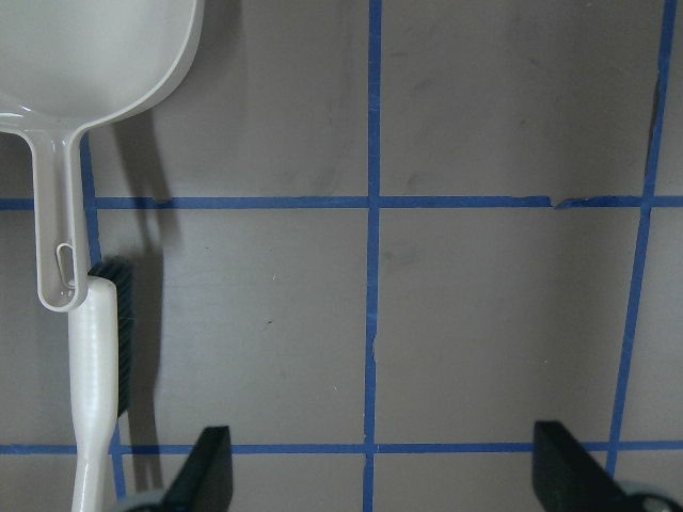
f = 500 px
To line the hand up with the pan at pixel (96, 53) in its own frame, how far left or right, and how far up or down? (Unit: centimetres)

Move the gripper 21.2 centimetres to the left and 19.5 centimetres up.

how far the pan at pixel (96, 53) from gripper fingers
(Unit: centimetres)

My estimate: 38.5 centimetres.

